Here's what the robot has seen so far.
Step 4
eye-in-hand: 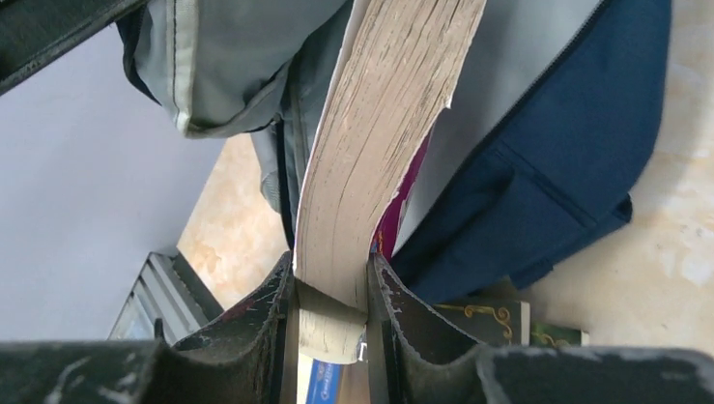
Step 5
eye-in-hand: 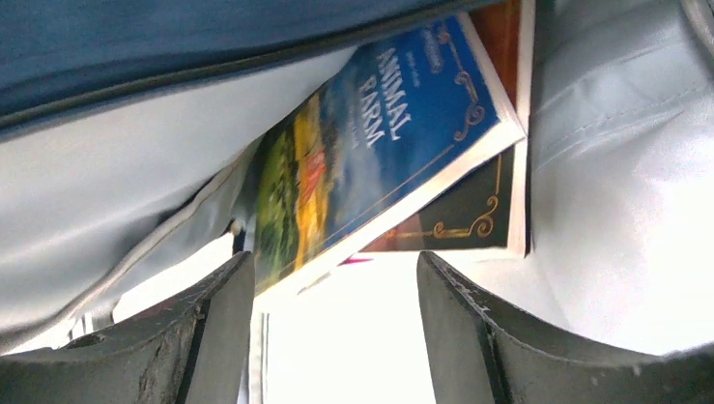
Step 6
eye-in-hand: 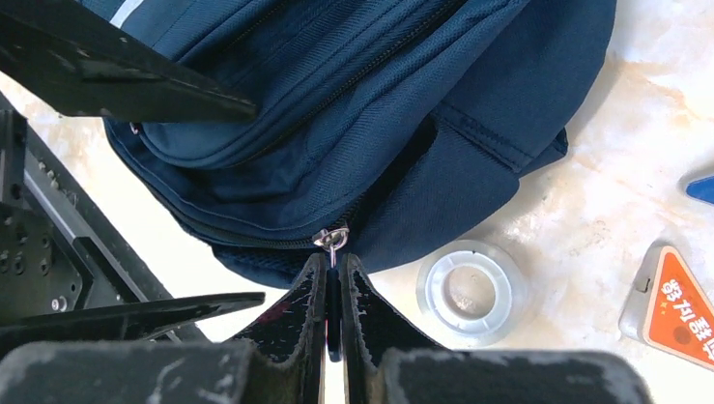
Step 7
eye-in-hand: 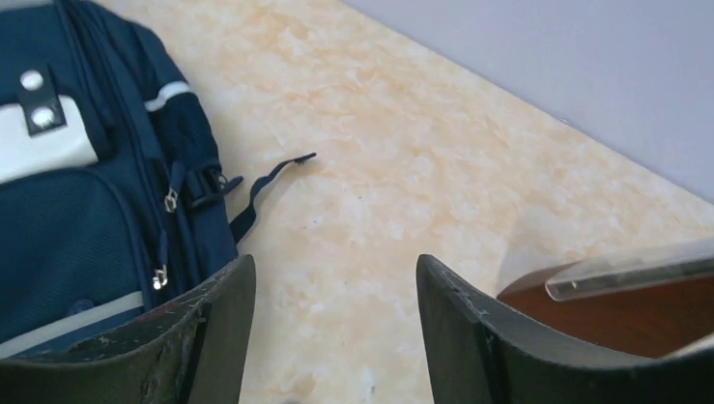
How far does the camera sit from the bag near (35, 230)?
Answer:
Approximately 10.1 in.
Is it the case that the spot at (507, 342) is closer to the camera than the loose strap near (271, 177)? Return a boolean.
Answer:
True
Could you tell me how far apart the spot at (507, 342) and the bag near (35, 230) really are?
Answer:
Approximately 11.6 in.
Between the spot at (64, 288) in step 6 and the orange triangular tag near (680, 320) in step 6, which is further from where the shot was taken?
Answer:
The spot at (64, 288) in step 6.
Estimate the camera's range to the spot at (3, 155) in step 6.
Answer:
Approximately 5.7 in.
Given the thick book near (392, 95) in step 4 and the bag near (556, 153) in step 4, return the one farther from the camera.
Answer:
The bag.
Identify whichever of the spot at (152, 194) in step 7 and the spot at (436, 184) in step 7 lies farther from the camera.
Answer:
The spot at (436, 184) in step 7.
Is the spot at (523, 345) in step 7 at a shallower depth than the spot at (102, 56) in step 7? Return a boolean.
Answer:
True
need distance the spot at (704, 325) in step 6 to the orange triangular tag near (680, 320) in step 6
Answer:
Approximately 0.3 in.
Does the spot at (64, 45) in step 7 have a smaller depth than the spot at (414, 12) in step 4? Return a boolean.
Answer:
False
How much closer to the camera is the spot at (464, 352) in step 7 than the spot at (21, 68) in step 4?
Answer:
2.2 in.
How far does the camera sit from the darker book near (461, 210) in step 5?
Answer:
Approximately 8.0 in.
